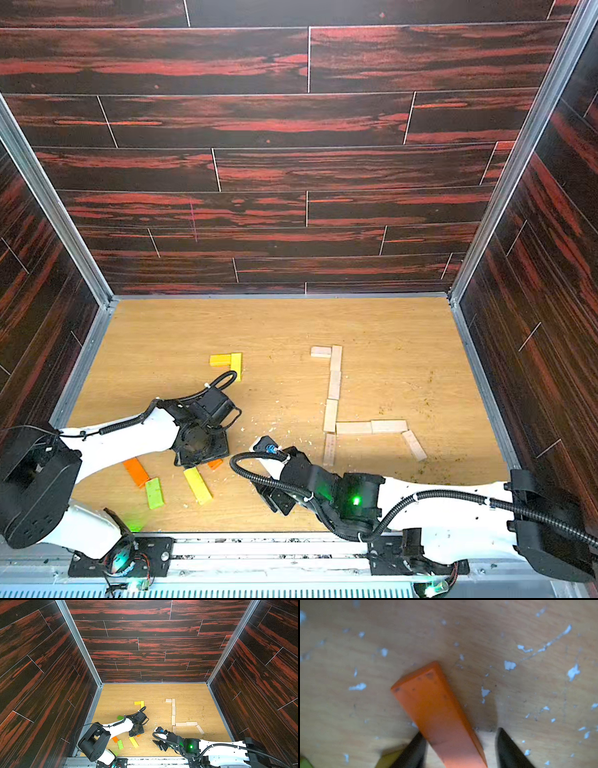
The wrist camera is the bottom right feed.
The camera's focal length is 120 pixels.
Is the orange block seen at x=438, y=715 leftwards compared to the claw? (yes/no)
yes
